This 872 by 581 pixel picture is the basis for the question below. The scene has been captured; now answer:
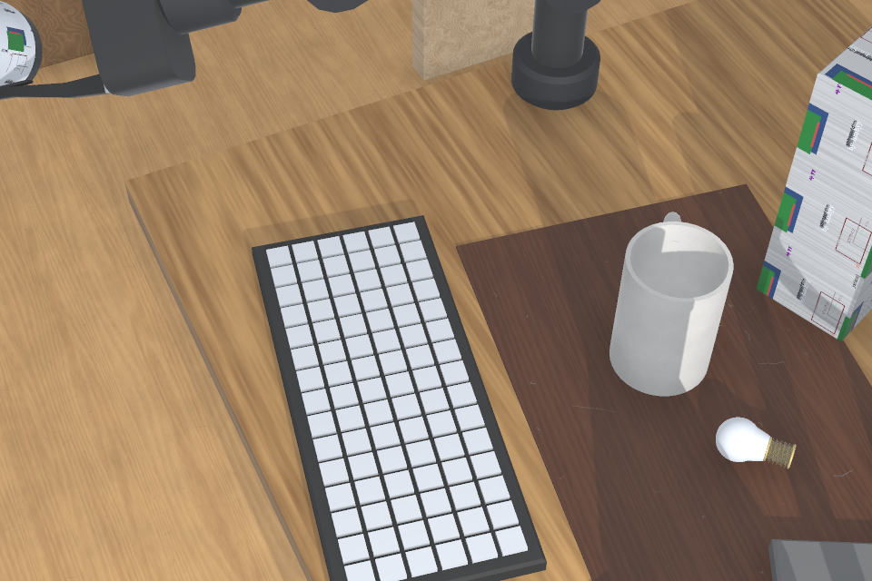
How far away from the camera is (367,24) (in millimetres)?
2286

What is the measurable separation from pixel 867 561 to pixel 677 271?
0.225 metres

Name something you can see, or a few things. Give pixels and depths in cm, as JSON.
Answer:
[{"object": "keyboard", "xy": [391, 410], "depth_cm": 90.4}, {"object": "mug", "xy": [664, 326], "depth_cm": 87.2}]

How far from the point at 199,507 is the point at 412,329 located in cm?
81.9

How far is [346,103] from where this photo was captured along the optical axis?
2158mm

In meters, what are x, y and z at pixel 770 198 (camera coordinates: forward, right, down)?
(1.053, 0.258, -0.071)

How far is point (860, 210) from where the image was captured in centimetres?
87.4

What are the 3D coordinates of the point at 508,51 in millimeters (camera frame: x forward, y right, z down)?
(2228, 118, -390)

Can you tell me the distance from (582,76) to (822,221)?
0.873 ft

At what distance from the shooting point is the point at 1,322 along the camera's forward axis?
6.120 ft

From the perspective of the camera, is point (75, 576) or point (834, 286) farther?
point (75, 576)

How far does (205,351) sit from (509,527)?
0.836 ft

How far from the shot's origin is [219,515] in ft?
5.485

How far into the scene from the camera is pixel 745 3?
1208mm

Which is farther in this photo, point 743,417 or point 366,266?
point 366,266

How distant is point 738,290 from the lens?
3.246ft

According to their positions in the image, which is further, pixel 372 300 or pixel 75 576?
pixel 75 576

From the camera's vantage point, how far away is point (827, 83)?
83.4 centimetres
